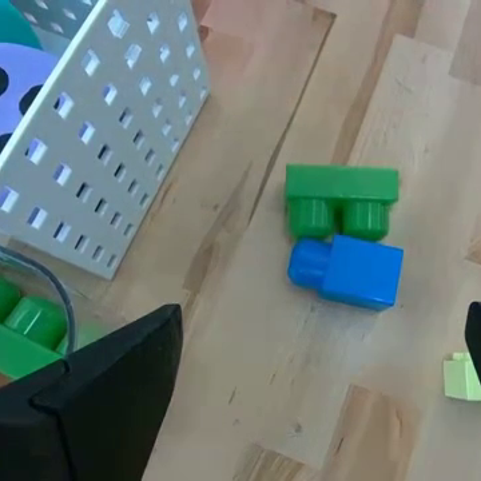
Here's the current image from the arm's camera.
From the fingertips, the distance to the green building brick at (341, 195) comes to 5 inches.
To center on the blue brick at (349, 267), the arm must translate right.
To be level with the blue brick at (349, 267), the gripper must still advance 5 inches.
